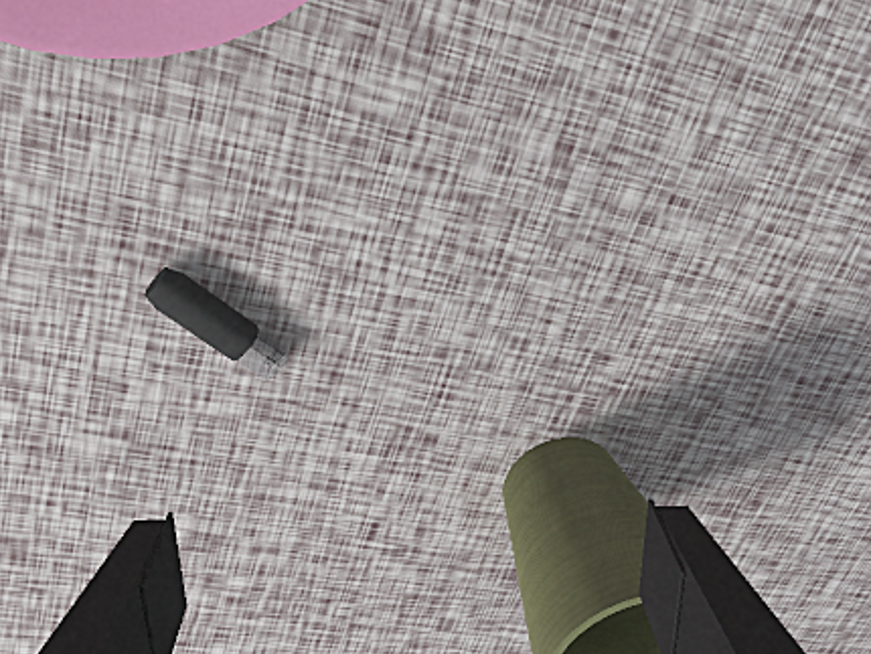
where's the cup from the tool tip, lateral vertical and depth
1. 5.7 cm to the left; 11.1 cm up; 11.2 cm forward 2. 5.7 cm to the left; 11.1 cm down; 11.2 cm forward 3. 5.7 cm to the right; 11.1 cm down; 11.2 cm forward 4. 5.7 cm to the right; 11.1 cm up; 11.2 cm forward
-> 3. 5.7 cm to the right; 11.1 cm down; 11.2 cm forward
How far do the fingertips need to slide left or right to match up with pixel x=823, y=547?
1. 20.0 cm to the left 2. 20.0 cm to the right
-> 2. 20.0 cm to the right
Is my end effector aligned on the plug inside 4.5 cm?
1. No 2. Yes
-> 1. No
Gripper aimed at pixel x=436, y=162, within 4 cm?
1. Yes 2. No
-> 1. Yes
